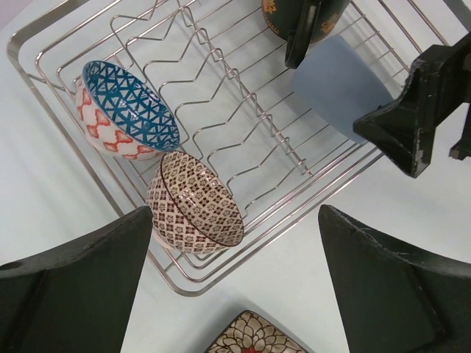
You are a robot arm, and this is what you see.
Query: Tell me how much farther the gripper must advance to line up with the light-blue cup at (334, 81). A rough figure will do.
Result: 0.19 metres.
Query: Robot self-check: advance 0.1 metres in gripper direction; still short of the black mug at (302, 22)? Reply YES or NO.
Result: YES.
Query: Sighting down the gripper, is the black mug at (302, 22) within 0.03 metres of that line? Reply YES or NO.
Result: NO.
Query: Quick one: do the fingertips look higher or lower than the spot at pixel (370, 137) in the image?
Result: Lower.
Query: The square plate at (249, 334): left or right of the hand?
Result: Right.
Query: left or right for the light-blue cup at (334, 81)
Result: Right.
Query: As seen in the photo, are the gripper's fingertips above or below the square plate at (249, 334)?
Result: Above.
